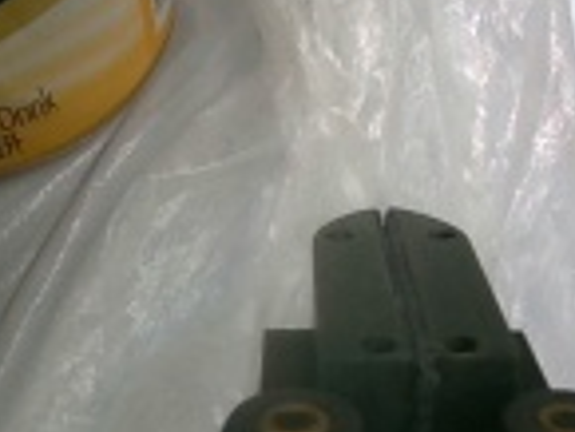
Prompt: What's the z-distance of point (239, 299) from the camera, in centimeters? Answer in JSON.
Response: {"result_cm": 10.4}

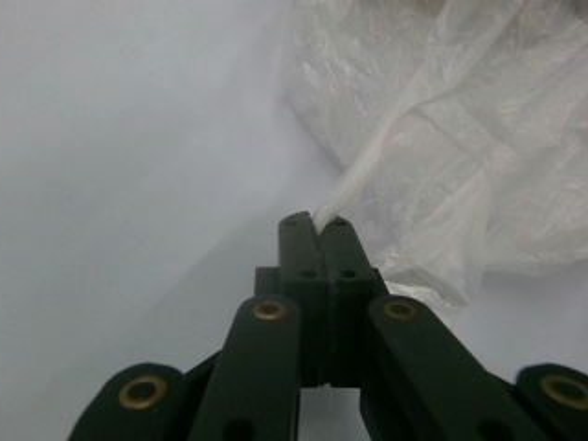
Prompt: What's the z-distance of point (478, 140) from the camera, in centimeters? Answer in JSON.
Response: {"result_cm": 13.2}

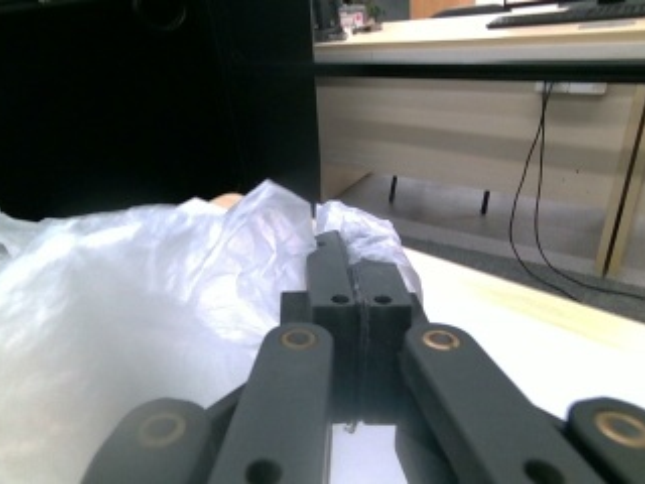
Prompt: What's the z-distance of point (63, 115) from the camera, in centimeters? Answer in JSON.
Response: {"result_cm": 118.8}

